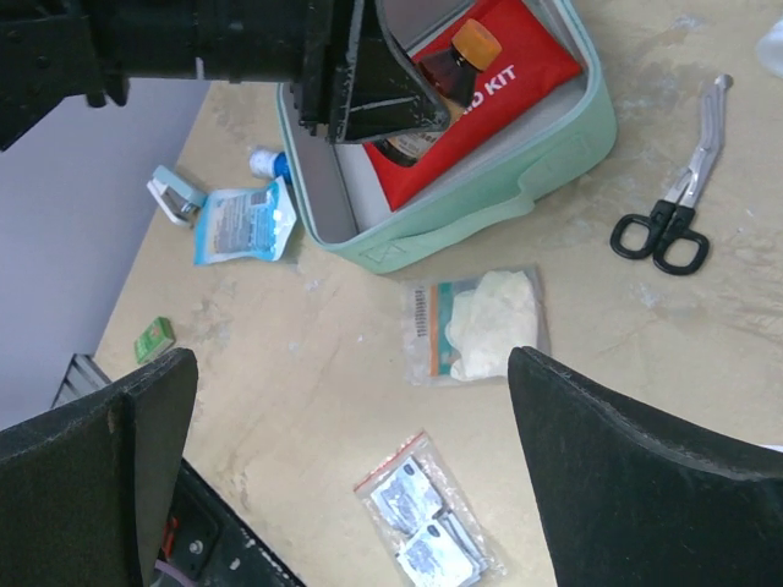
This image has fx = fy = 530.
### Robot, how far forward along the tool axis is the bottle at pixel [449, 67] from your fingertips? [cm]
24.6cm

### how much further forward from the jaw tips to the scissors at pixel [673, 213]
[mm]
201mm

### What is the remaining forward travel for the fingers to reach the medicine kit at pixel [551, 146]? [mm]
231mm

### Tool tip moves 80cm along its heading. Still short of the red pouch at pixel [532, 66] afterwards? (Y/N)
N

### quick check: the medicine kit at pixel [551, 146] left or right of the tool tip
Right

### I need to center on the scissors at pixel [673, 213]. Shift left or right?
Right

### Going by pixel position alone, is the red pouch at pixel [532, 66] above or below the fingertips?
Above

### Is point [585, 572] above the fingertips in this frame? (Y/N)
N

